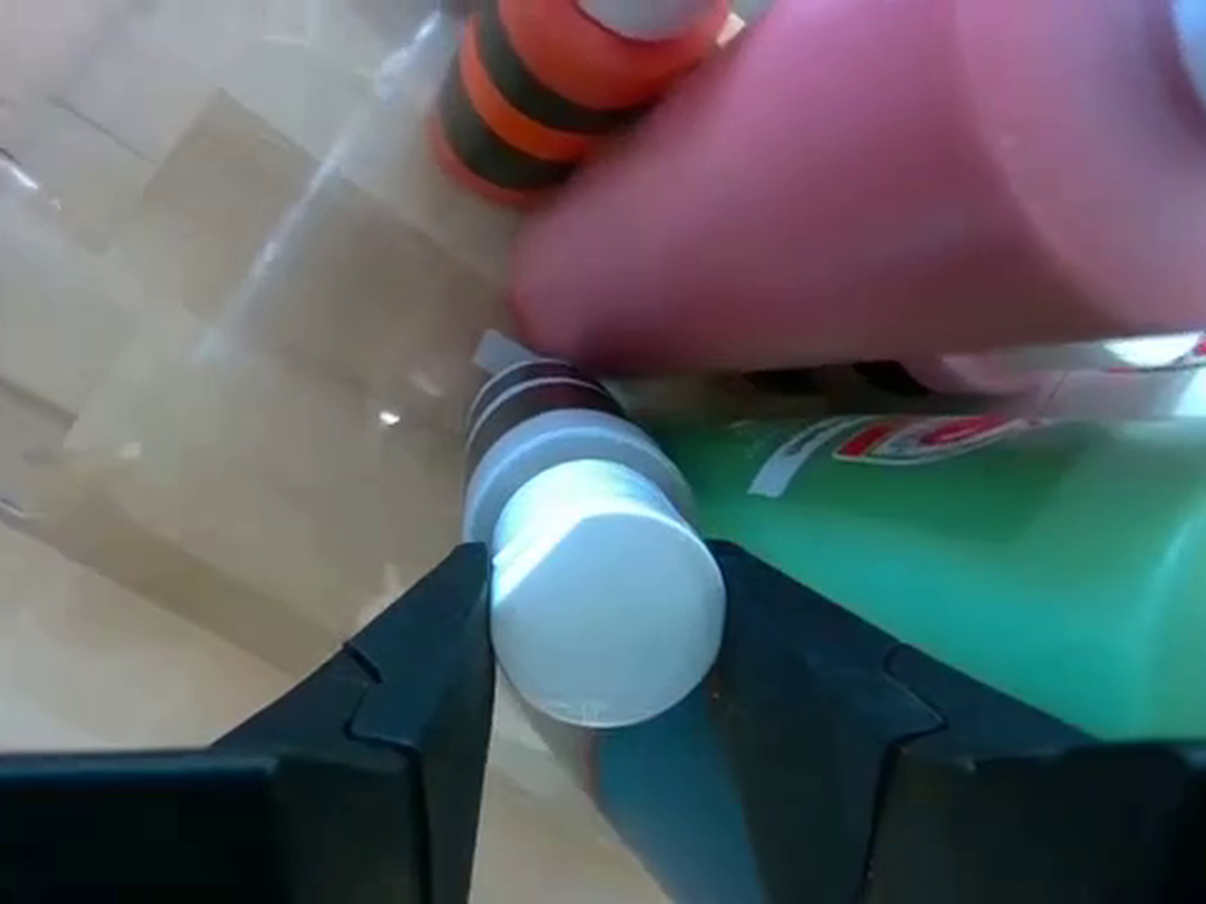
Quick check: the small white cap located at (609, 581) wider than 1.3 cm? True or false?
True.
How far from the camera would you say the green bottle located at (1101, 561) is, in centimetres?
7.6 cm.
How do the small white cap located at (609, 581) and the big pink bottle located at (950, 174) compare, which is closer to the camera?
The big pink bottle.
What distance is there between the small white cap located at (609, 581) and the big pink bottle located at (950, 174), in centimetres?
5.1 cm.
